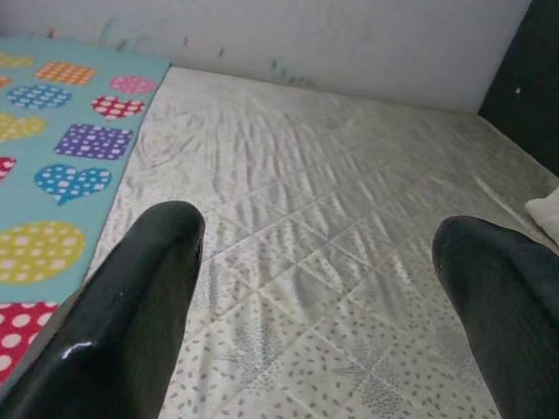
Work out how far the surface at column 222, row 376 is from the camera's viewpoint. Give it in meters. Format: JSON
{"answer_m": 0.506}

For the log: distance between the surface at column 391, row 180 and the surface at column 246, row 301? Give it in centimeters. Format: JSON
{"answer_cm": 56.1}

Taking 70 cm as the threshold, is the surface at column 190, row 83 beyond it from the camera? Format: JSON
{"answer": true}

